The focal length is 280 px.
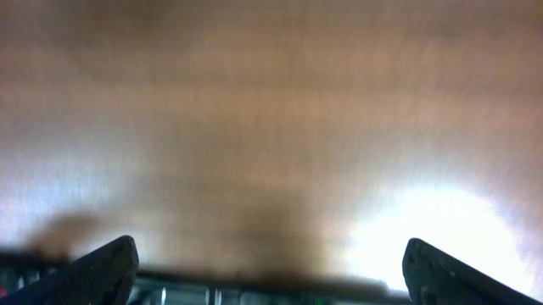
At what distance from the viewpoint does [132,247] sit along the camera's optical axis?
0.309ft

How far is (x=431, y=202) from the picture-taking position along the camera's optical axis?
13.04 inches

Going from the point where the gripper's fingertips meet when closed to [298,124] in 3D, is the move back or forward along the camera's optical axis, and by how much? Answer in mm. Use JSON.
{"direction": "forward", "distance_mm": 243}

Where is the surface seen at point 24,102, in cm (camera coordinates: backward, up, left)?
(-38.1, 6.8, 34.3)

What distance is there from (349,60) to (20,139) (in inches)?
18.46

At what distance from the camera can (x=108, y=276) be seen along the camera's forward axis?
7.9cm

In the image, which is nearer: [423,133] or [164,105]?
[423,133]

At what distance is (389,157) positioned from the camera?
33.2cm

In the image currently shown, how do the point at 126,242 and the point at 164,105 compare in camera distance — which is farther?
the point at 164,105

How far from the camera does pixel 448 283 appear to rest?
0.234 ft

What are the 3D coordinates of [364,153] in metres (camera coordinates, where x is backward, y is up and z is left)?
(-0.334, -0.003, -0.116)

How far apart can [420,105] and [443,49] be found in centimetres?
6.5

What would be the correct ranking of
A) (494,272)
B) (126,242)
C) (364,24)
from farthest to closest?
(494,272)
(364,24)
(126,242)

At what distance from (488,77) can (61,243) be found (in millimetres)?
611

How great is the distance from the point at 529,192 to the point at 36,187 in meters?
0.660

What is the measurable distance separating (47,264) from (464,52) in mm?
634

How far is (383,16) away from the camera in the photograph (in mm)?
305

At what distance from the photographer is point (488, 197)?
1.056 feet

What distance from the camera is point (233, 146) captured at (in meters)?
0.353

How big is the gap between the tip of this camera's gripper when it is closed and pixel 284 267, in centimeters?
30.0

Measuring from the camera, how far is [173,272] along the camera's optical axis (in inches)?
15.37

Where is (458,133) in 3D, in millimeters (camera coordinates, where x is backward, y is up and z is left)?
(-324, 21, -225)

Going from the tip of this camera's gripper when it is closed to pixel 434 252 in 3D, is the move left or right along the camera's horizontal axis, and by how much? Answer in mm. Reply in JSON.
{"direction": "right", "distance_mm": 49}

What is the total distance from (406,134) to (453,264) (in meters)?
0.286

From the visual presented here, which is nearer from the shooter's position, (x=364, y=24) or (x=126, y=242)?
(x=126, y=242)

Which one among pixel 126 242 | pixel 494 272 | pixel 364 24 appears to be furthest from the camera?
pixel 494 272

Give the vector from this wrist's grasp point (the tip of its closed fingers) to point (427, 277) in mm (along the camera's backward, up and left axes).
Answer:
(14, -3, -47)
